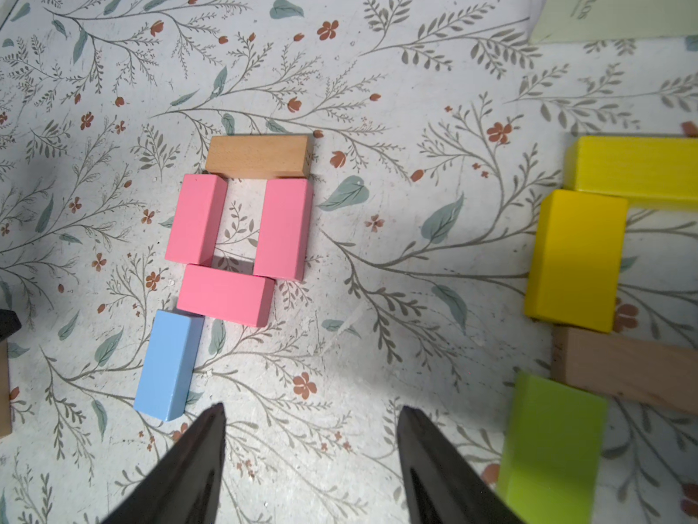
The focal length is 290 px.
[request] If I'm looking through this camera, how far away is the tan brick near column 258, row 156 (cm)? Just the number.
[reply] 19.4
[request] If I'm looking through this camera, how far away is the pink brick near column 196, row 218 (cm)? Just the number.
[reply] 19.3
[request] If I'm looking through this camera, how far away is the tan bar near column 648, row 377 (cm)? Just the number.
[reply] 14.1
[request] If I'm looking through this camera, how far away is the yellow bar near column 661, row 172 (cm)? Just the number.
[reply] 15.5
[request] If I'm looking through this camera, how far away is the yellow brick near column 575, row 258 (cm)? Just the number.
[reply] 15.3
